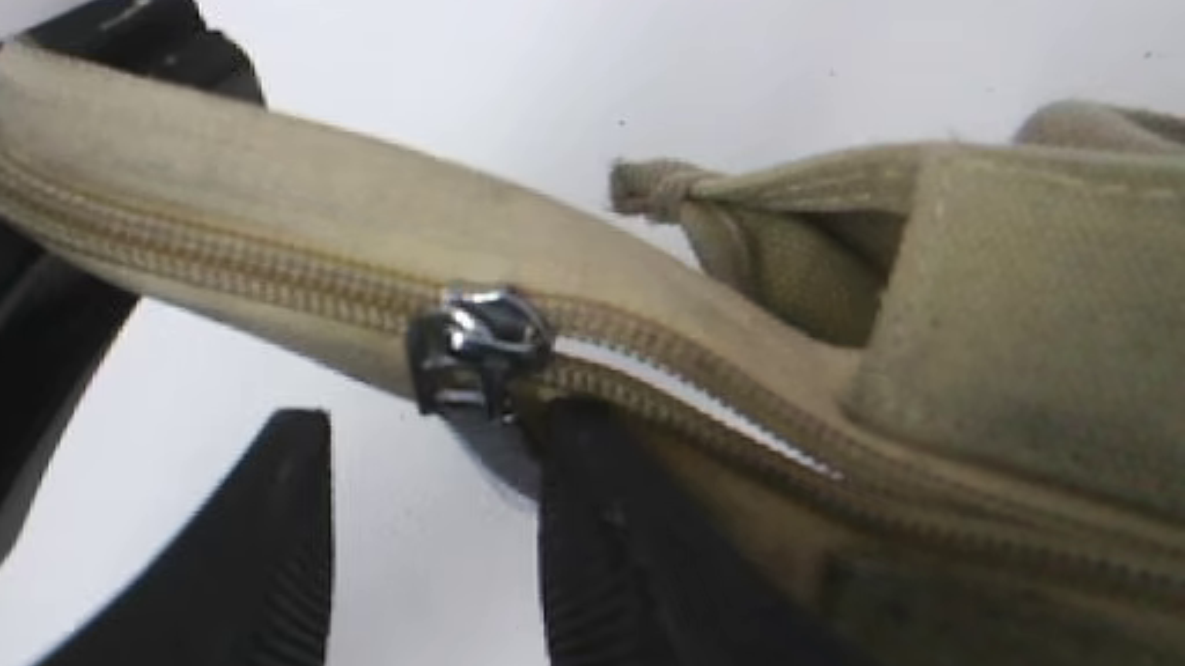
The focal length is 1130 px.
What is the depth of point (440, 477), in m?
0.369
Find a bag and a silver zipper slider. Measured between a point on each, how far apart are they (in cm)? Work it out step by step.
Bag: pixel (957, 442), depth ≈ 11.5 cm
Silver zipper slider: pixel (473, 345), depth ≈ 11.0 cm
Gap across the image ≈ 5.0 cm
Depth gap = 11.5 − 11.0 = 0.5 cm
Total distance = √(gap across the image² + depth gap²) = √(5.0² + 0.5²) = 5.0 cm
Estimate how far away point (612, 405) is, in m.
0.114
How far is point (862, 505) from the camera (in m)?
0.115
